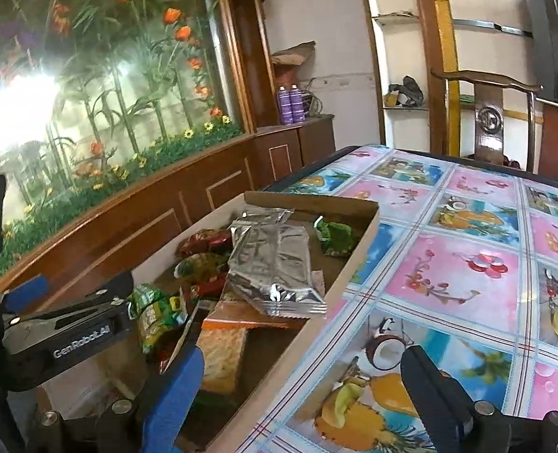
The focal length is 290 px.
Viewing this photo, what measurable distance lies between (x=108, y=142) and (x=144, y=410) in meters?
1.124

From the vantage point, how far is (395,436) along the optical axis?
4.96 inches

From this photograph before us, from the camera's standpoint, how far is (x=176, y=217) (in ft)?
3.734

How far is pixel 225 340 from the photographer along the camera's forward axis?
189 mm

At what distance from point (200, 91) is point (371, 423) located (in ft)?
4.670

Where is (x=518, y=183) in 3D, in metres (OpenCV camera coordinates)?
(0.465, -0.107, 0.415)

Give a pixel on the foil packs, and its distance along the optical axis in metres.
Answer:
[274,265], 0.203 metres

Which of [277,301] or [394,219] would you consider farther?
[394,219]

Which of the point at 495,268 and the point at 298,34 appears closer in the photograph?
the point at 495,268

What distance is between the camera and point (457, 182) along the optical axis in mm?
445

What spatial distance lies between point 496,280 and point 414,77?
57.93 inches

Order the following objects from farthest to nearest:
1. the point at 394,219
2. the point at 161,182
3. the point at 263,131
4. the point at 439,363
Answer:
the point at 263,131 > the point at 161,182 > the point at 394,219 > the point at 439,363

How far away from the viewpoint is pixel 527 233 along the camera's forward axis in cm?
27.3

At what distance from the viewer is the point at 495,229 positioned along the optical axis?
0.971ft

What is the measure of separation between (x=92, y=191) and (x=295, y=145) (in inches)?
41.14

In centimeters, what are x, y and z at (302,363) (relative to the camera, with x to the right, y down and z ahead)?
(1.7, 10.0, 19.3)

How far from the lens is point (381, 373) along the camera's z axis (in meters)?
0.170

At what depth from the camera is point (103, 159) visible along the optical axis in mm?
906

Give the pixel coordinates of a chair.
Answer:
[488,120]
